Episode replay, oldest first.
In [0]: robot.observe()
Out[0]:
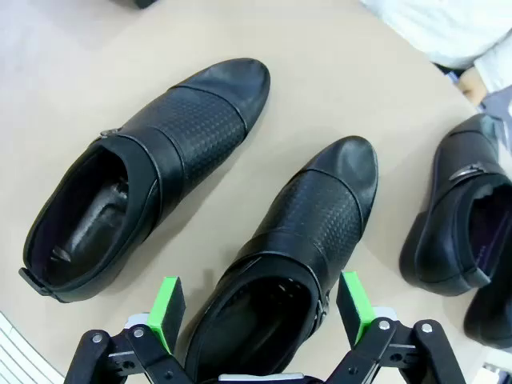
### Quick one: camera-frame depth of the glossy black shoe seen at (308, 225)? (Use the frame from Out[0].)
Approximately 20.3 cm.

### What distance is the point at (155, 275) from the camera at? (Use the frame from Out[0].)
Approximately 24.4 cm.

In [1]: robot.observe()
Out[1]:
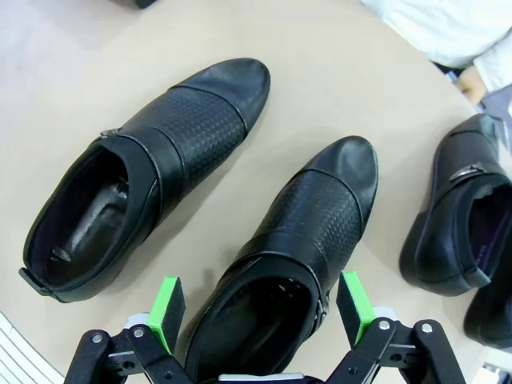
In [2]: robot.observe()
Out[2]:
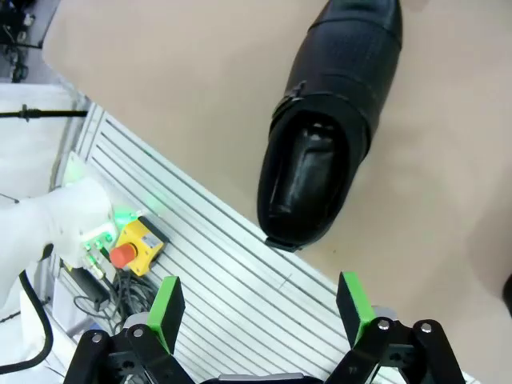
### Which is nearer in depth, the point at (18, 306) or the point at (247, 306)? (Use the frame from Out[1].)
The point at (247, 306).

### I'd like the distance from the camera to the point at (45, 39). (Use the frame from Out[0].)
Approximately 25.8 cm.

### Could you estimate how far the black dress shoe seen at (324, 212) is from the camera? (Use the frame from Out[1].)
Approximately 21.6 cm.

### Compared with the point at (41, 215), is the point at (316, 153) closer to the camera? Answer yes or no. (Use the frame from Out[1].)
No.

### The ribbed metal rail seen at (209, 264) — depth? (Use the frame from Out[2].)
Approximately 52.3 cm.

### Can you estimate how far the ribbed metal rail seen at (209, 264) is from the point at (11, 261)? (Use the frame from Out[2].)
Approximately 35.6 cm.

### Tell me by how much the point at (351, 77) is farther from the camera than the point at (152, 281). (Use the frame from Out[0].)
Approximately 6.4 cm.

